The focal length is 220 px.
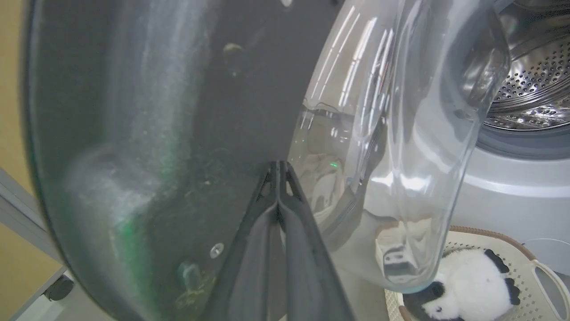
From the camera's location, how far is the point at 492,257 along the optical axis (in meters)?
0.447

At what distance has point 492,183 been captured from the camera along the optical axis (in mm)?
447

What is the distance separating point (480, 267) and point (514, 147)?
0.841 feet

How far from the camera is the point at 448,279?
440mm

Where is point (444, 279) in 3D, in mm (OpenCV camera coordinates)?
(345, 265, 443)

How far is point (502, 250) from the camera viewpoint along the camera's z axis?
1.467 ft

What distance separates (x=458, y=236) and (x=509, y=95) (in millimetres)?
315

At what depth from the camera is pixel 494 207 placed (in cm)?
46.4

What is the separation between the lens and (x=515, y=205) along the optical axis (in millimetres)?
437

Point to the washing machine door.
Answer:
(156, 112)

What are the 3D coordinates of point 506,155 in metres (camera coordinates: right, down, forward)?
(0.450, 0.000, 0.409)

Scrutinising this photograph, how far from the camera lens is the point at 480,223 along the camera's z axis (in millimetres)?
506

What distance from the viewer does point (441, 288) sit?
43.3 centimetres
